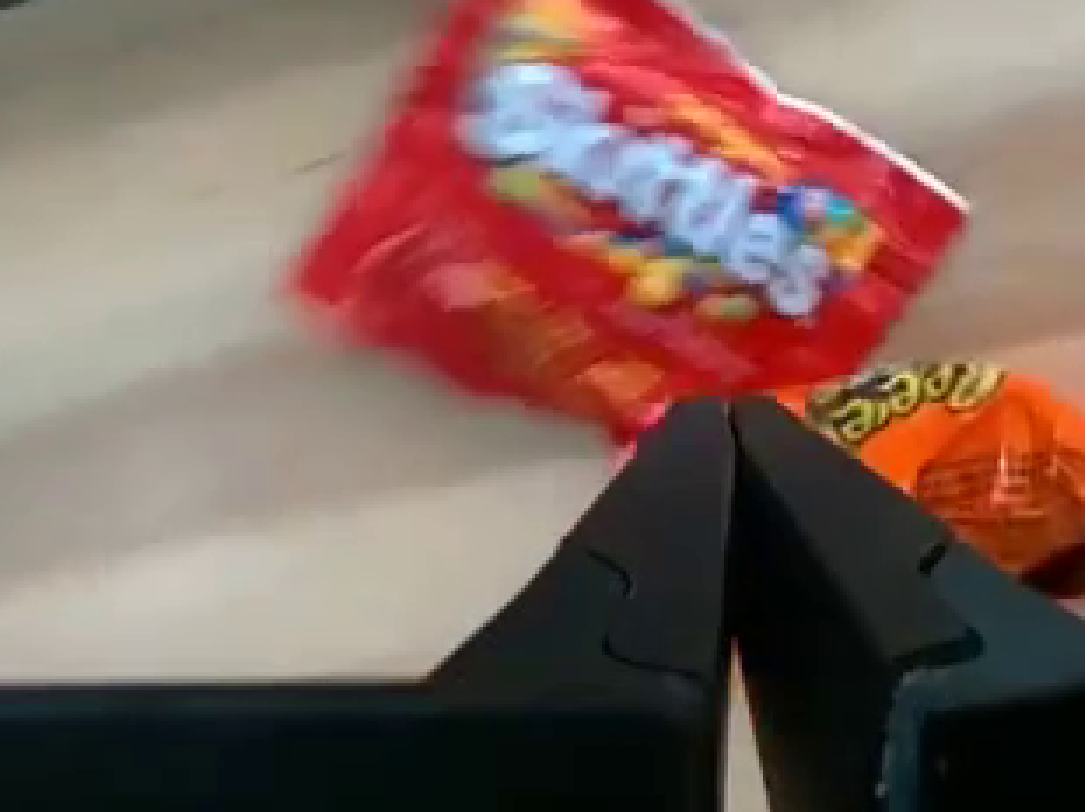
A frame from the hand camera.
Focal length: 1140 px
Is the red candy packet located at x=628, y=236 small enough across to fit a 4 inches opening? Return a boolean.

True

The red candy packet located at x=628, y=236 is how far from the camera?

Approximately 6.6 inches

